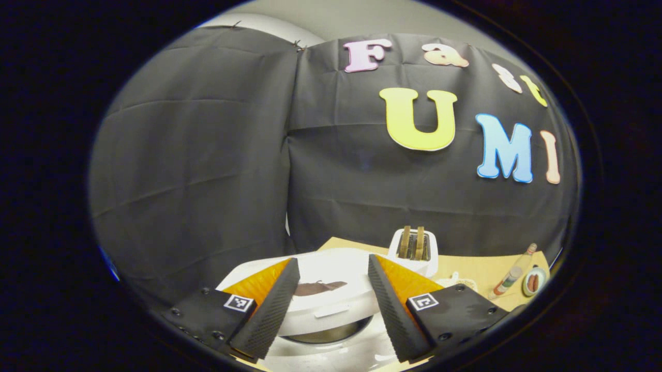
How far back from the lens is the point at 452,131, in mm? approximately 508 mm
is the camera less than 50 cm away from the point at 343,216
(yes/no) no
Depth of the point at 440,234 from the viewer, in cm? approximately 59.7 cm
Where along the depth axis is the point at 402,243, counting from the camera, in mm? approximately 407 mm
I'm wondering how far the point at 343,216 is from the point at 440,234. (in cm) approximately 48.1 cm
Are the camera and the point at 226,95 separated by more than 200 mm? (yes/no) yes
